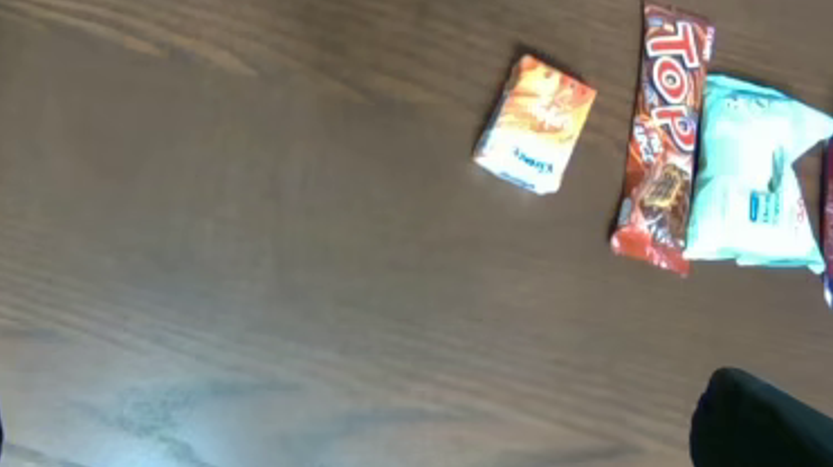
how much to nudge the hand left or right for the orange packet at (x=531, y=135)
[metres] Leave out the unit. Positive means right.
0.117
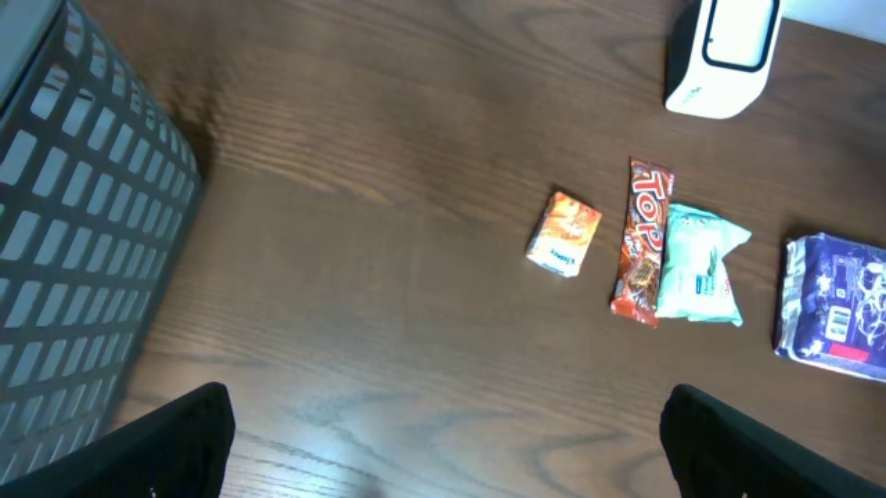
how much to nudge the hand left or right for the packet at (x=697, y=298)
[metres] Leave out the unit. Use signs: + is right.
0.253
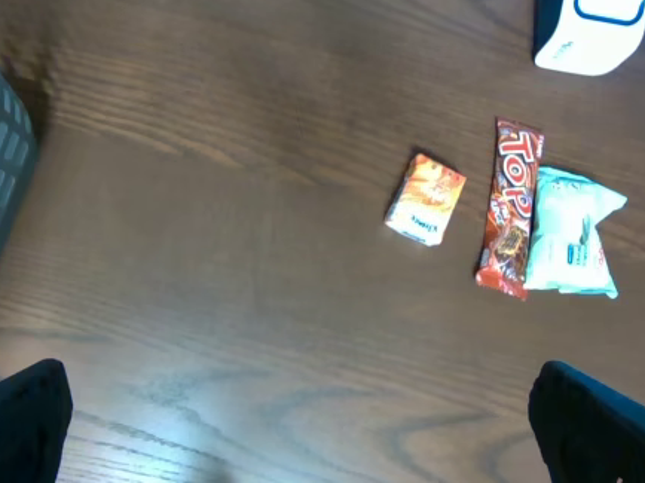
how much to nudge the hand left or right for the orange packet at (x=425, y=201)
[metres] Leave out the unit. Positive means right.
0.120
